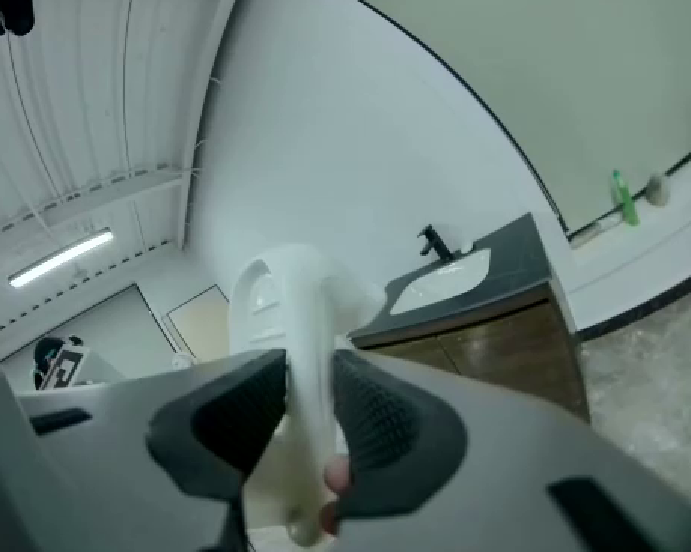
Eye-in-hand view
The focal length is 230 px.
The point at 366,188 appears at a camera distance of 106.6cm.
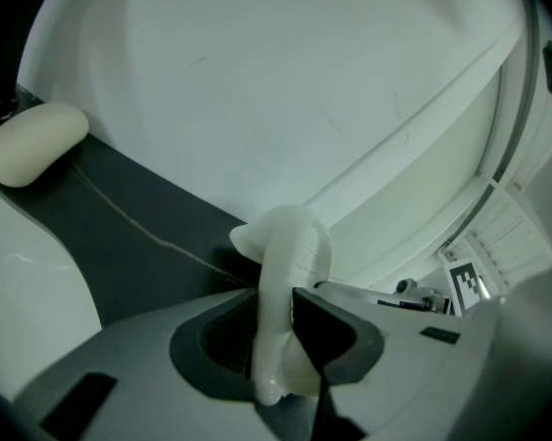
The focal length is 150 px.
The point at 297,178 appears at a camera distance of 18.2cm.
